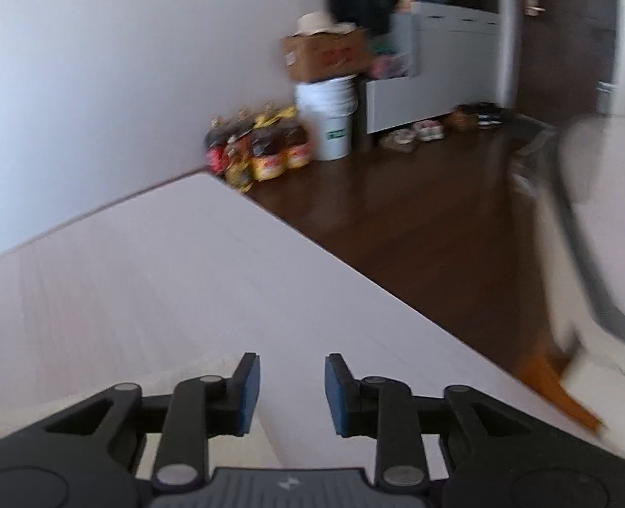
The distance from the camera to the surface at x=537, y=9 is 2.24 meters.
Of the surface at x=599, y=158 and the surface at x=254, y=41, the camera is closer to the surface at x=599, y=158.
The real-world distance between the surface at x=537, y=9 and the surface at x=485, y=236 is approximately 2.33 meters.
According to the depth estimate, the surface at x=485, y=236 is 1.49 meters from the camera.
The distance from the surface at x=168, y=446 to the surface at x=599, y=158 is 0.39 meters.
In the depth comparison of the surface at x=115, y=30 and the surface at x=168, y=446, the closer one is the surface at x=168, y=446.
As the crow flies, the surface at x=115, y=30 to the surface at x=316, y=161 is 1.26 meters.
